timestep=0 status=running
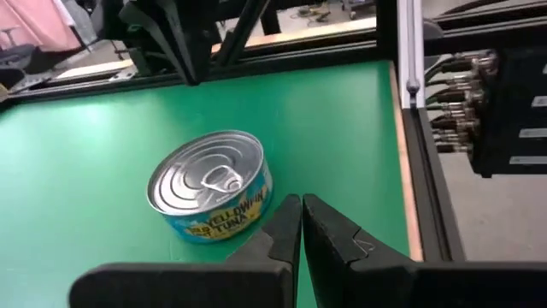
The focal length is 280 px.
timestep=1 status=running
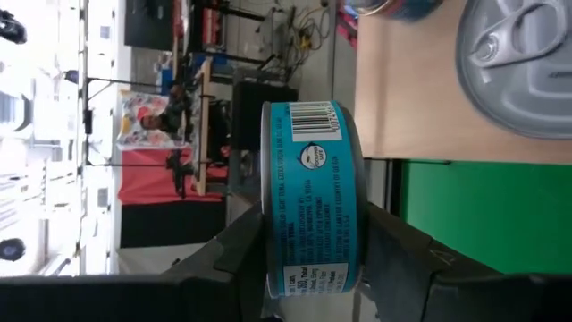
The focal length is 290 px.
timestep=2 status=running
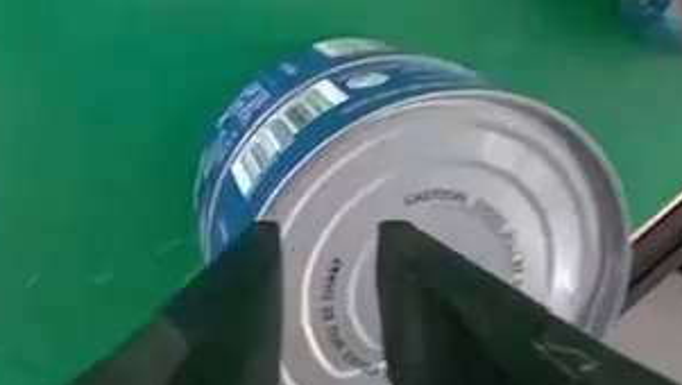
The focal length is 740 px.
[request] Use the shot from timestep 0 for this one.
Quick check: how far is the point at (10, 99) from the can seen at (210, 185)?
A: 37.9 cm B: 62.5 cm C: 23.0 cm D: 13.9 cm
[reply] B: 62.5 cm
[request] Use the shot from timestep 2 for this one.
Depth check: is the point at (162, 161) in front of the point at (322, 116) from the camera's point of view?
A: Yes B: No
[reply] B: No
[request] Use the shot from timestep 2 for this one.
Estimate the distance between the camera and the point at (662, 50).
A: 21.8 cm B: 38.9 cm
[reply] A: 21.8 cm
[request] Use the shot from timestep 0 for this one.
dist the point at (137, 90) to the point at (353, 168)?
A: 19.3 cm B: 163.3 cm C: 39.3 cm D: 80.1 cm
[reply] C: 39.3 cm
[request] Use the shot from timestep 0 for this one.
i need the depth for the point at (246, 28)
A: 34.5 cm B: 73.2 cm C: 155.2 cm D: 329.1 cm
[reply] A: 34.5 cm
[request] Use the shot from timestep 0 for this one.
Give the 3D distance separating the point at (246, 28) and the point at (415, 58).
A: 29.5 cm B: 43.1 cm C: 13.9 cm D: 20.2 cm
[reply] D: 20.2 cm
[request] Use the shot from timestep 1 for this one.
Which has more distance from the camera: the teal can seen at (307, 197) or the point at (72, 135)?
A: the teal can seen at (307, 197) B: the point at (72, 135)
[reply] B: the point at (72, 135)
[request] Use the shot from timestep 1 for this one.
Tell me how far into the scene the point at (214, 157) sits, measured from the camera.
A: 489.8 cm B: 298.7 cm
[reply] B: 298.7 cm
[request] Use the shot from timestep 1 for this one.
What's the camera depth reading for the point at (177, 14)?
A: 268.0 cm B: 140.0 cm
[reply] A: 268.0 cm
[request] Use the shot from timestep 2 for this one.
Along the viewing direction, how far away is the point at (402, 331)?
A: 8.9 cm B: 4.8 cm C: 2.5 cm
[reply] A: 8.9 cm
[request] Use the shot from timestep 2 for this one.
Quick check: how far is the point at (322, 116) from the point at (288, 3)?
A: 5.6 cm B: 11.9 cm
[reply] A: 5.6 cm
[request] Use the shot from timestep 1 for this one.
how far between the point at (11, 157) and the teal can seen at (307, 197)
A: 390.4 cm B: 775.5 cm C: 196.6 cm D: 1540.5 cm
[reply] A: 390.4 cm
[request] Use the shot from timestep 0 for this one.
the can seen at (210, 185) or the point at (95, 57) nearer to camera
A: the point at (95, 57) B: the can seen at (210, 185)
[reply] B: the can seen at (210, 185)
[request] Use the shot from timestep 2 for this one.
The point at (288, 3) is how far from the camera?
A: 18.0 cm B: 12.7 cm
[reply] A: 18.0 cm
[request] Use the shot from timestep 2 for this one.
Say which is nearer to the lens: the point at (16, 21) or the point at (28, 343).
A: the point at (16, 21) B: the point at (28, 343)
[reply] A: the point at (16, 21)
